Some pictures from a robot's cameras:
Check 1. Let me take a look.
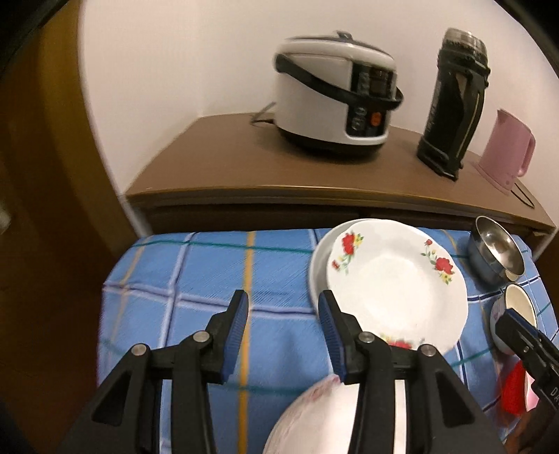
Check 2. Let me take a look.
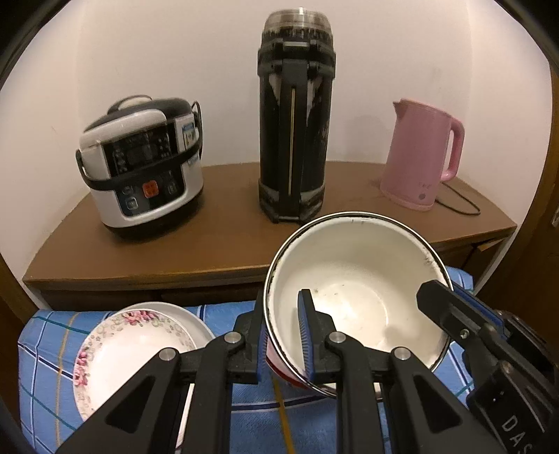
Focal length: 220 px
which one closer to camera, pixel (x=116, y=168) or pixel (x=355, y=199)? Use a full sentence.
Between pixel (x=116, y=168) and pixel (x=355, y=199), the lens is nearest to pixel (x=116, y=168).
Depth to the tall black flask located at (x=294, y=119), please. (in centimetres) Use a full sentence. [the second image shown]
The z-distance from the camera to the tall black flask located at (x=294, y=119) is 22 centimetres.
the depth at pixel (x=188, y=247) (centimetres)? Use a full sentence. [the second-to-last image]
The distance between the lens and pixel (x=188, y=247) is 25 centimetres.
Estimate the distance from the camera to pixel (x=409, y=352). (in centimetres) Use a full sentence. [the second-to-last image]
The range from the camera to pixel (x=409, y=352) is 6 centimetres.
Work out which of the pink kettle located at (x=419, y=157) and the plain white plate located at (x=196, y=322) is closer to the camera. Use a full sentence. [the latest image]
Comparing the pink kettle located at (x=419, y=157) with the plain white plate located at (x=196, y=322), the nearer to the camera is the plain white plate.
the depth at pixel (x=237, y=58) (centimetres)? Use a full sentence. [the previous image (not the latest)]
The camera's distance to pixel (x=237, y=58) comes out to 41 centimetres.
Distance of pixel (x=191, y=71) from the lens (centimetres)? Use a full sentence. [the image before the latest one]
The depth of pixel (x=191, y=71) is 40 centimetres.
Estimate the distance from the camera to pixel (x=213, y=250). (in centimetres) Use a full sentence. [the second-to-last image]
The distance from the camera to pixel (x=213, y=250) is 25 centimetres.
